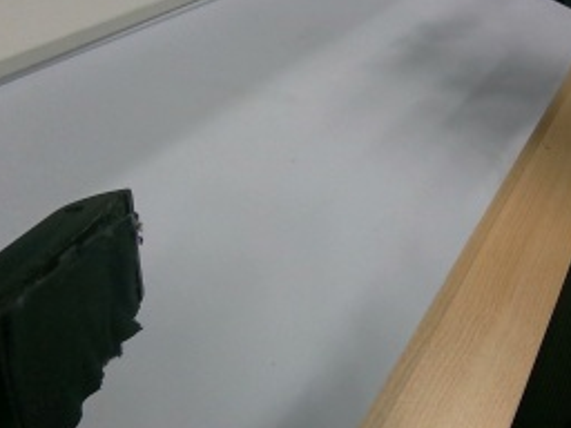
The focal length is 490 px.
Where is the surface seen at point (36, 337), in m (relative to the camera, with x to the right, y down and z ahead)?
(-0.032, 0.016, 0.065)

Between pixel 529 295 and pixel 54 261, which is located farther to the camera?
pixel 529 295

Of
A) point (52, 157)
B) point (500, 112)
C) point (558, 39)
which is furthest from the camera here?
point (558, 39)

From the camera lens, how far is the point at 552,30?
0.411m

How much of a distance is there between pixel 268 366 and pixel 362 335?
39mm

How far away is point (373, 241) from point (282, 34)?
0.170 m

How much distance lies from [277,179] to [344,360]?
0.301 ft

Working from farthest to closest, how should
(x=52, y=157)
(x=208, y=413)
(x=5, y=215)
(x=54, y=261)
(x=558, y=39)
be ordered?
(x=558, y=39) > (x=52, y=157) > (x=5, y=215) > (x=208, y=413) > (x=54, y=261)

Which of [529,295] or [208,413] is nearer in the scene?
[208,413]

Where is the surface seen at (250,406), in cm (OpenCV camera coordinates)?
(-1.1, 6.4, 16.3)

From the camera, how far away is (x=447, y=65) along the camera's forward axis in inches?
13.20

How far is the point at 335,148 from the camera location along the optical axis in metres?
0.255

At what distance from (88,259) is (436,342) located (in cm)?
17.5

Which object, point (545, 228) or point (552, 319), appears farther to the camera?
point (545, 228)

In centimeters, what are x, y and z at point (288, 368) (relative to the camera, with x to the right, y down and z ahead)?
(0.2, 5.5, 17.4)

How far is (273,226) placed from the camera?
0.214 metres

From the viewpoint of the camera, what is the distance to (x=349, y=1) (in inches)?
14.52

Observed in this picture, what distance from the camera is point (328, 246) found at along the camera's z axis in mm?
212

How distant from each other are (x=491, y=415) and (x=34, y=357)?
185 millimetres

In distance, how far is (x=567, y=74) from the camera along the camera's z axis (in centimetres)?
36.6

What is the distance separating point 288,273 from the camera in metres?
0.200

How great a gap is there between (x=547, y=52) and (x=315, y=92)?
0.757ft

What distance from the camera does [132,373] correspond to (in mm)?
164
